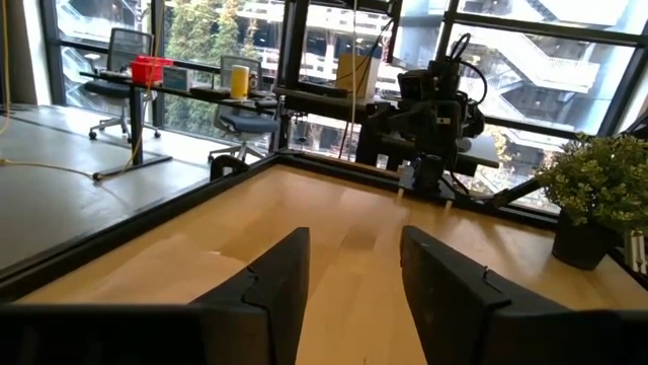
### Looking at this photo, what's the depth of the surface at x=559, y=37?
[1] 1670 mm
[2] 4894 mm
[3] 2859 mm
[3]

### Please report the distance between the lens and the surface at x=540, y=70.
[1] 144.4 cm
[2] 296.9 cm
[2]

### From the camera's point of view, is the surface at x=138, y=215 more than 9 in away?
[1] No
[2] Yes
[2]

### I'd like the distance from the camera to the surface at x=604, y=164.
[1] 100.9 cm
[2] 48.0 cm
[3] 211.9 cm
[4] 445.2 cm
[2]

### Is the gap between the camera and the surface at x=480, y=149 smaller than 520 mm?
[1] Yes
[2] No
[2]

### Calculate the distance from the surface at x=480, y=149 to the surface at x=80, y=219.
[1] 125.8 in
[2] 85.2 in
[2]

